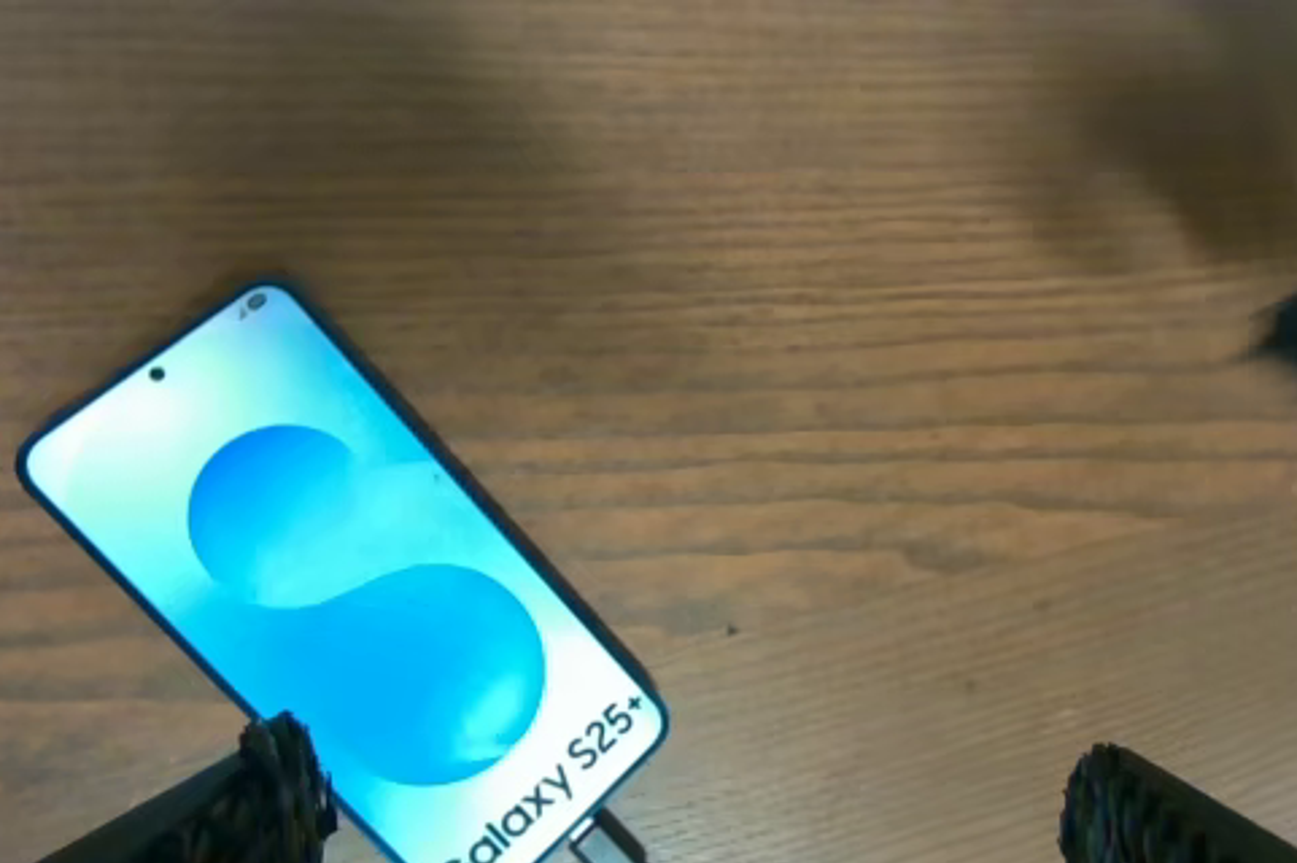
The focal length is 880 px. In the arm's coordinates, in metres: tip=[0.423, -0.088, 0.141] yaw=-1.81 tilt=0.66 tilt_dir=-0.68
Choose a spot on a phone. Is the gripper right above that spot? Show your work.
Phone: at (246, 475)
Spot straight below the gripper: (520, 680)
Offset right in the image ≈ -0.068 m
Offset up in the image ≈ 0.050 m
Image right, in the arm's axes = (cos(yaw), sin(yaw)) = (cos(-1.81), sin(-1.81)) = (-0.237, -0.972)
Image up, in the arm's axes = (-sin(yaw), cos(yaw)) = (0.972, -0.237)
Move = offset right × image right + offset up × image up = -0.068 × (-0.237, -0.972) + 0.050 × (0.972, -0.237) = (0.065, 0.054) m
Target = tip + move = (0.423, -0.088) + (0.065, 0.054) = (0.488, -0.034) m
Length of the move = √(0.065² + 0.054²) = 0.085 m
Lined up (within 0.02 m)? 0.085 ≥ 0.02, so no
